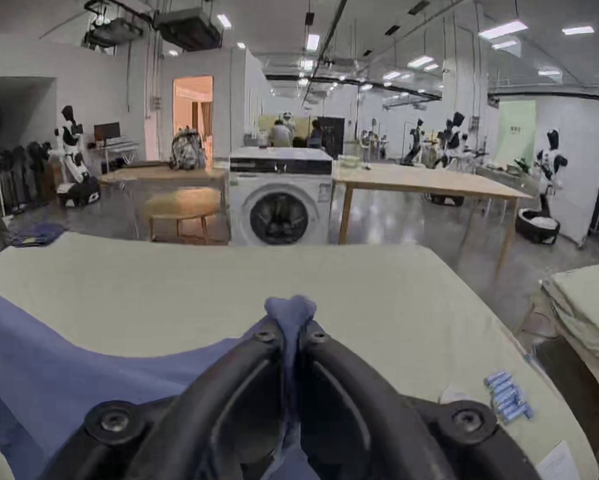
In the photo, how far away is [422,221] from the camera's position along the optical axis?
2981mm

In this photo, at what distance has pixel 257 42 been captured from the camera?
21.241 feet

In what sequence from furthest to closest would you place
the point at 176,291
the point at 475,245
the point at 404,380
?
the point at 475,245 > the point at 176,291 > the point at 404,380

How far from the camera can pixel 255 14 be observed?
547.0cm

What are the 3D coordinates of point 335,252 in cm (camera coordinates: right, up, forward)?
(13.4, -4.7, 92.1)

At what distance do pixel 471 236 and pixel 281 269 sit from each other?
9.145ft

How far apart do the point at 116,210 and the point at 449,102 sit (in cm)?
738.2

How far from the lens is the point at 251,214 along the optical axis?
140.5 centimetres

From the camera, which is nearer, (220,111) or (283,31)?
(220,111)

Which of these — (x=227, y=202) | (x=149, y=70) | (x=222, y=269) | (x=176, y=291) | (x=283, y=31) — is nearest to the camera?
(x=176, y=291)

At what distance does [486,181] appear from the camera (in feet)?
5.851

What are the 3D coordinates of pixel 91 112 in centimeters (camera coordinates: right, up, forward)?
(-445.8, 260.0, 345.8)

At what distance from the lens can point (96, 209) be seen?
2678 mm

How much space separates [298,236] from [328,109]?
6.987 m

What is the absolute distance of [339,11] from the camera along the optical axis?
3493mm

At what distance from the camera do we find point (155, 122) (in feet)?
16.452

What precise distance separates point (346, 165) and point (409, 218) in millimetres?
1833

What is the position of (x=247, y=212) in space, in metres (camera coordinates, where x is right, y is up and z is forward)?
(-0.304, 0.157, 1.394)

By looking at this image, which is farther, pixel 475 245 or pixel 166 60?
pixel 166 60

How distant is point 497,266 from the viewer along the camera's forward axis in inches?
74.44

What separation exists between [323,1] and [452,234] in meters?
7.339

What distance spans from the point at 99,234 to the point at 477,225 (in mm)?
4736
